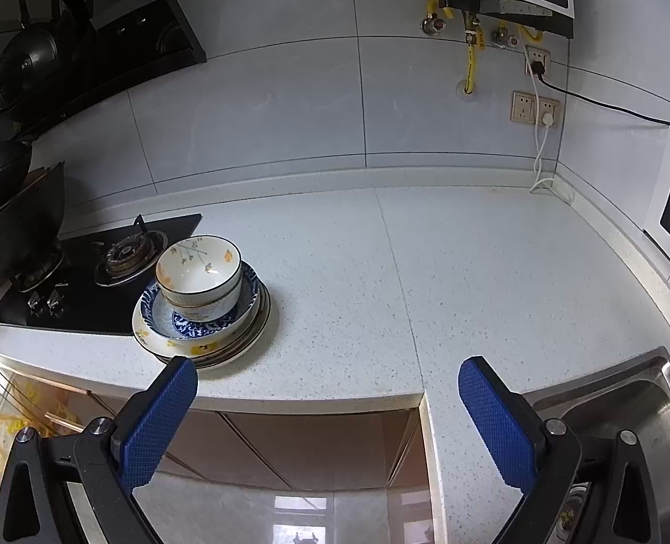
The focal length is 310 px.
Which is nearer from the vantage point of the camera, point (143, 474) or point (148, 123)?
point (143, 474)

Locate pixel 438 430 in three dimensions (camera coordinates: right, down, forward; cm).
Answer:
(12.0, 18.0, 30.8)

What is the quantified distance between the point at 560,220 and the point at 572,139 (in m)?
0.26

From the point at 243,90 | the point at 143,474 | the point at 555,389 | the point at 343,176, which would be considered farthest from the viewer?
the point at 343,176

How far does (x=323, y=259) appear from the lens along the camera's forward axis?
56.7cm

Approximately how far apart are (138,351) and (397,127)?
0.73 m

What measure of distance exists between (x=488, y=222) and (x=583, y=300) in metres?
0.28

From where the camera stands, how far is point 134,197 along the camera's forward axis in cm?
79.1

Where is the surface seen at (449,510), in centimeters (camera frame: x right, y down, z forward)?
(11.9, 24.3, 23.1)

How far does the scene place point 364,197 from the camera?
2.440ft

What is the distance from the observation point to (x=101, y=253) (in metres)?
0.66

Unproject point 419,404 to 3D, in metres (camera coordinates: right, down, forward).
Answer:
(0.110, 0.172, 0.369)

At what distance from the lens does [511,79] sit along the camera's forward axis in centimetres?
59.0

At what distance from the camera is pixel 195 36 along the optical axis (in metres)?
0.48

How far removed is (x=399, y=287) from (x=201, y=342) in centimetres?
31.0

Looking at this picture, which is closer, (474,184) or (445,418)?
(445,418)

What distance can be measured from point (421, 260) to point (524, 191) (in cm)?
47.5

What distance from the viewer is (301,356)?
0.41 meters

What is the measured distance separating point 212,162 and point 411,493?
45.31 inches

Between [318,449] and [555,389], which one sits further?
[318,449]

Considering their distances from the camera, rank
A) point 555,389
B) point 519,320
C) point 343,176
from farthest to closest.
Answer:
point 343,176 → point 519,320 → point 555,389

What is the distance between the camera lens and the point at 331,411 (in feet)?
1.21

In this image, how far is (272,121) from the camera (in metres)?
0.68
